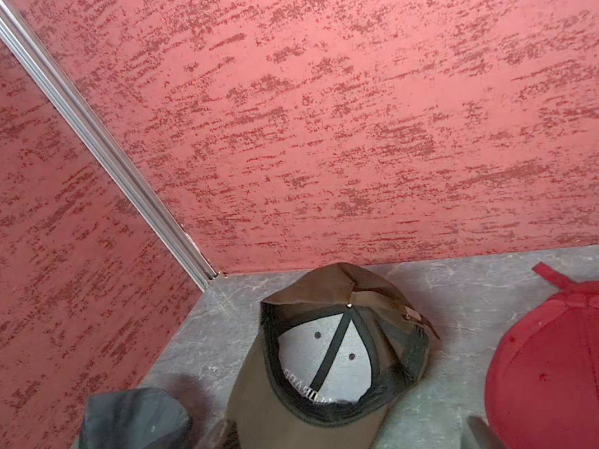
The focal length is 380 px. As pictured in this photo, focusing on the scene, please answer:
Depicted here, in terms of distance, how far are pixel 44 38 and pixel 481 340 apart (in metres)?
0.785

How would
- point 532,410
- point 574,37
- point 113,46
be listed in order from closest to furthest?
point 532,410
point 574,37
point 113,46

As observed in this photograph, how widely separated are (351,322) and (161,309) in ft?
1.525

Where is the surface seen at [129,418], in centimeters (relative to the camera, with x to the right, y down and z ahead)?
(-22.7, 24.8, 54.9)

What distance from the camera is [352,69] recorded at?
18.12 inches

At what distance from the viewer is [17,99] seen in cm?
67.1

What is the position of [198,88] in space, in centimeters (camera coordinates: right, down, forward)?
(-14.6, -18.9, 58.9)

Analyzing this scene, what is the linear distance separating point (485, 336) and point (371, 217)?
24.0cm

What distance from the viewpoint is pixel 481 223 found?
51.4 cm

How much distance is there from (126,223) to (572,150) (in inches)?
29.87

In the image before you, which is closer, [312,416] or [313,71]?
[312,416]

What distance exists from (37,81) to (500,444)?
32.18 inches

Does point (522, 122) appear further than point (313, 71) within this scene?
No

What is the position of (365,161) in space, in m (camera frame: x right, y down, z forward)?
(0.098, -0.085, 0.536)

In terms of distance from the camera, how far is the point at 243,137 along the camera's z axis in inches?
23.99

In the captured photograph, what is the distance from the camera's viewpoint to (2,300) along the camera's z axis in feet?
2.059

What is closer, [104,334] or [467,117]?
[467,117]

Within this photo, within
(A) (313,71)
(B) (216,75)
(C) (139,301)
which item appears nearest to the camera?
(A) (313,71)

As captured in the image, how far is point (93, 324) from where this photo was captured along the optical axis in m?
0.723

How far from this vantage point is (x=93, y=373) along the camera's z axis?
2.347 feet

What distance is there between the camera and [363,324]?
518 millimetres

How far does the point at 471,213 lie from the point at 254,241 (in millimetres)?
425

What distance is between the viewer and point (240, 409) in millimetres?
429
